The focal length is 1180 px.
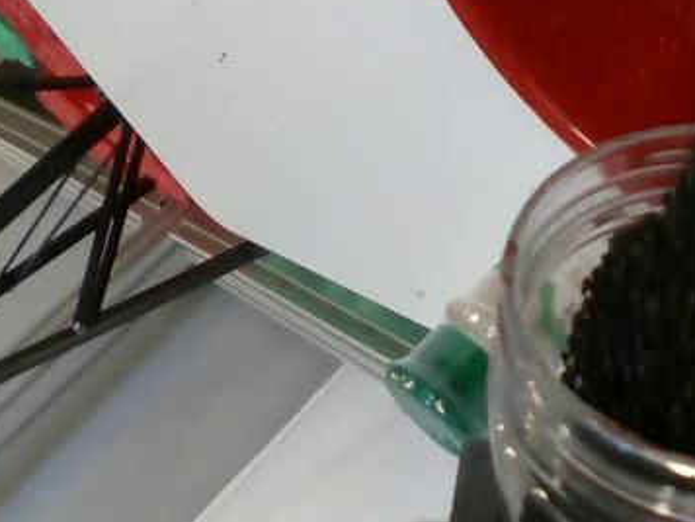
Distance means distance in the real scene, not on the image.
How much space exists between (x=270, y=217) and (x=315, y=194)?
0.400ft

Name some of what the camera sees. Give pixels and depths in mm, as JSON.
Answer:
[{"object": "green cap", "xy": [444, 382], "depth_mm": 326}]

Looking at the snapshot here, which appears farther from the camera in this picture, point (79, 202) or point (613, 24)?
point (79, 202)

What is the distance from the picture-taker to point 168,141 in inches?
31.89

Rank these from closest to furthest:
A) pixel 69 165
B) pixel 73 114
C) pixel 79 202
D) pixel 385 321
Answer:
pixel 385 321 < pixel 69 165 < pixel 73 114 < pixel 79 202

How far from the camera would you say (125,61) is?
2.403ft

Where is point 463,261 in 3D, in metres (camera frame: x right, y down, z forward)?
(0.054, 0.000, 0.549)

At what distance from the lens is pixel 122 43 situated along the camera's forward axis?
713mm

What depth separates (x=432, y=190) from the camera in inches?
20.06

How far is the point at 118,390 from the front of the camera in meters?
1.21

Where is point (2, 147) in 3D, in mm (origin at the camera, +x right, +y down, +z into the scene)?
(-477, -157, 1713)

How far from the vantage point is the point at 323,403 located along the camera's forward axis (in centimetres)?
102.7

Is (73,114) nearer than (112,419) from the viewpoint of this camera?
No

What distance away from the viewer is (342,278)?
2.446ft

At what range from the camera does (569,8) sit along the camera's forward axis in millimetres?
238

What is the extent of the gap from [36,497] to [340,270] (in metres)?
0.56

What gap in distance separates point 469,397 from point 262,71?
10.94 inches

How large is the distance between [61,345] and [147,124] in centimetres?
19.0
